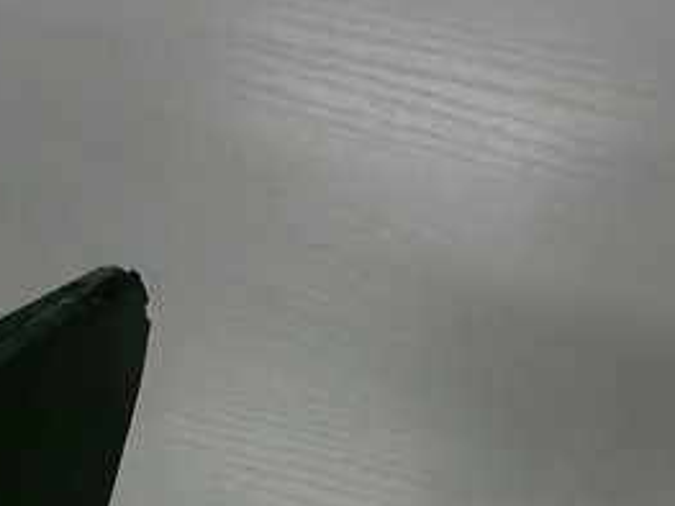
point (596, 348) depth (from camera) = 0.31 m.
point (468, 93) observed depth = 0.31 m.
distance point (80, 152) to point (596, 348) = 0.18 m.
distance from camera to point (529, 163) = 0.31 m.
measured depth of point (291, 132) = 0.33 m.
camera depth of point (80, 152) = 0.35 m.
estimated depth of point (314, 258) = 0.33 m.
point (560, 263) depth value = 0.31 m.
